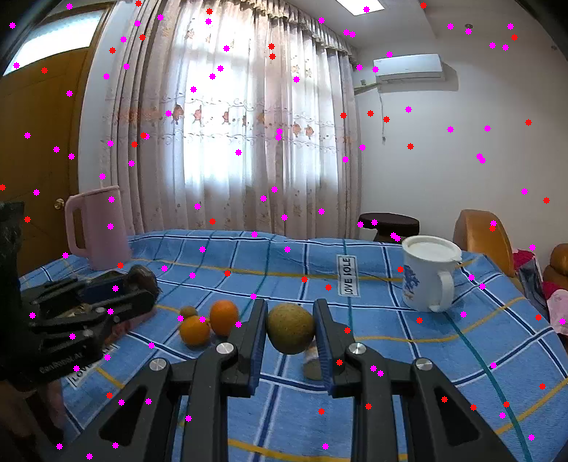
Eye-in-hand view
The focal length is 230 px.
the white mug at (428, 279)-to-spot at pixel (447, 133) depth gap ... 141.6 cm
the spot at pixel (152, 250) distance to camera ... 53.3 cm
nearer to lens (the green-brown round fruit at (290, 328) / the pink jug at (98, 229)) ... the green-brown round fruit
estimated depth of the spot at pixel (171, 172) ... 112.0 cm
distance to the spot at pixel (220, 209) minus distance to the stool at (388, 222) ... -45.1 cm
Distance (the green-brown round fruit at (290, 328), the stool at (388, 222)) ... 197.9 cm
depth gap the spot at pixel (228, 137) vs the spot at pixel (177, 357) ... 114.1 cm
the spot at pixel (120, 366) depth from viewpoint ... 17.4 cm
